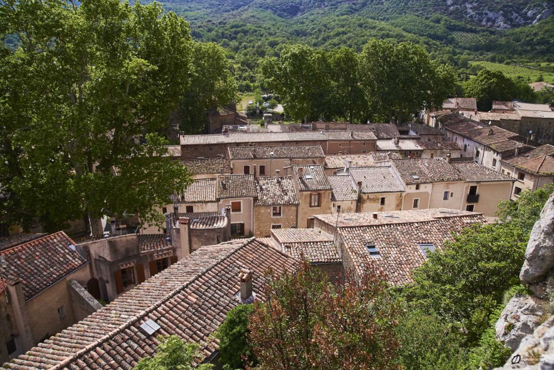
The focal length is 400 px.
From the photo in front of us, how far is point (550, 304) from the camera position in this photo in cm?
924

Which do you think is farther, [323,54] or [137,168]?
[323,54]

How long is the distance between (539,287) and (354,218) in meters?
14.7

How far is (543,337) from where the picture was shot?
5.18 meters

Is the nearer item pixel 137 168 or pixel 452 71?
pixel 137 168

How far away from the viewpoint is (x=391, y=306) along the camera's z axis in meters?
8.86

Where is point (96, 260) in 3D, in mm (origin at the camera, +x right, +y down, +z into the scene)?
(-8503, 3540, 18750)

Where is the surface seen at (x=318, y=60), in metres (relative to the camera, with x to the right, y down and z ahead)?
(6.82, -20.29, 64.88)

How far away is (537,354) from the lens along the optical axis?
500cm

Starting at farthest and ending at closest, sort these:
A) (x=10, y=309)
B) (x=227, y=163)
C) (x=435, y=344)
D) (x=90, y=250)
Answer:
1. (x=227, y=163)
2. (x=90, y=250)
3. (x=10, y=309)
4. (x=435, y=344)

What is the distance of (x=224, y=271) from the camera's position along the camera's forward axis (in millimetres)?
15031

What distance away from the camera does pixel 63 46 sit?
65.5 feet

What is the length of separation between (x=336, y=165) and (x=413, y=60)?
111ft

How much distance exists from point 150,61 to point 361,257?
646 inches

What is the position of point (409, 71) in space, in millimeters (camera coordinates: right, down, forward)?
(21094, -18011, 63219)

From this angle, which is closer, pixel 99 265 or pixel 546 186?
pixel 99 265

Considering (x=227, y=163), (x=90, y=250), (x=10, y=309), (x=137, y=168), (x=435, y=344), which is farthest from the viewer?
(x=227, y=163)

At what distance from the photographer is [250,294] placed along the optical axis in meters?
13.9

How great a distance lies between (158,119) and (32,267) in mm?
10991

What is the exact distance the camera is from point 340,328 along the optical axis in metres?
8.28

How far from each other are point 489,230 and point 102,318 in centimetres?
1522

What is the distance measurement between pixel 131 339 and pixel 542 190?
22505mm

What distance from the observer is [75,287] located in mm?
17250
